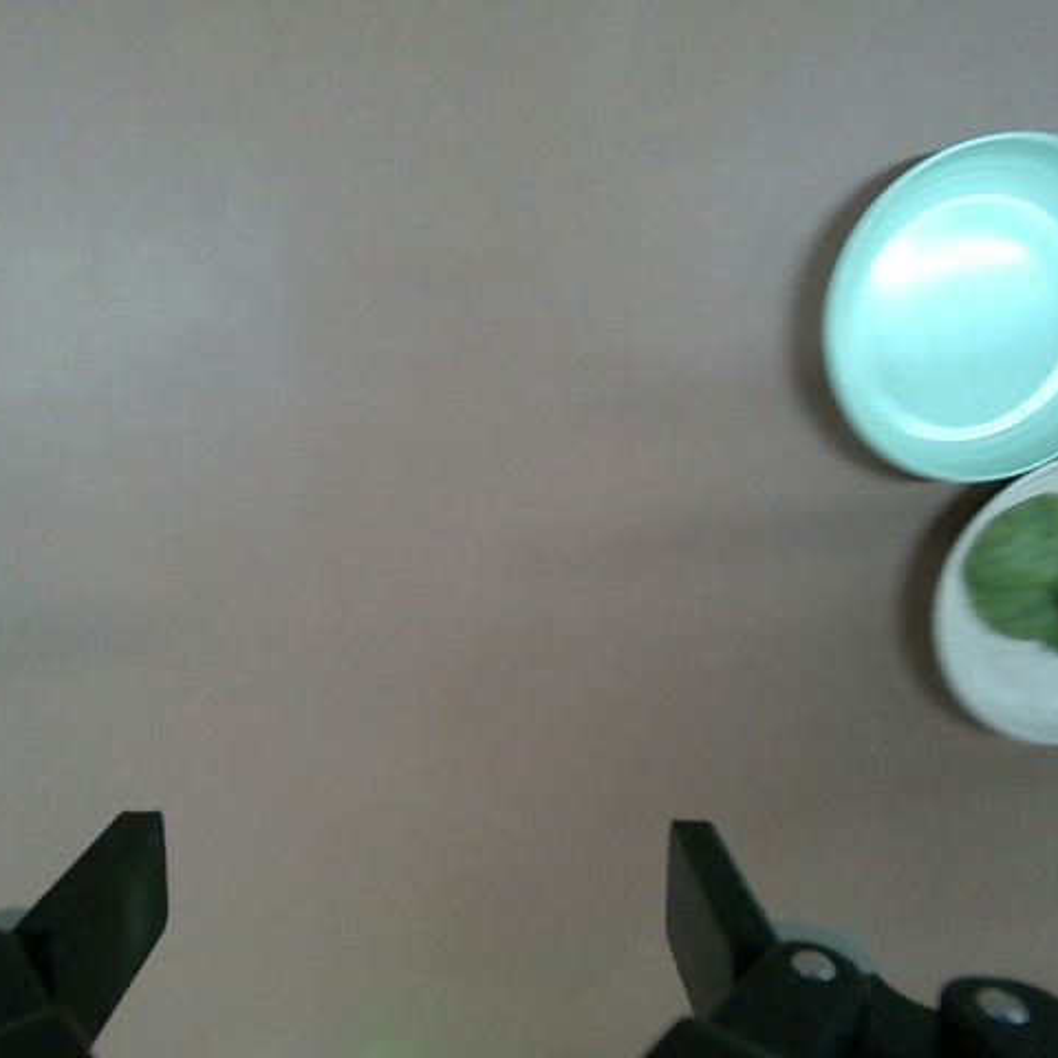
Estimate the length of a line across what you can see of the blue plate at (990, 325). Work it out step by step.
Real size ≈ 19.8 cm
Opposite edges: (995, 135), (995, 477)
Size in pixels = 477 − 135 = 342 px
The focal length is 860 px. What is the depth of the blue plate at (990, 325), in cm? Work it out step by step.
Depth = focal length × real size / size in pixels = 860 × 19.8 / 342 = 49.8 cm
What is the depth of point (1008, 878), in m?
0.616
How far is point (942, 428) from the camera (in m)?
0.528
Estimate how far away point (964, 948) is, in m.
0.628
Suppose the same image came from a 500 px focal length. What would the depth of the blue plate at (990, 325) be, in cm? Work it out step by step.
Depth = focal length × real size / size in pixels = 500 × 19.8 / 342 = 28.9 cm
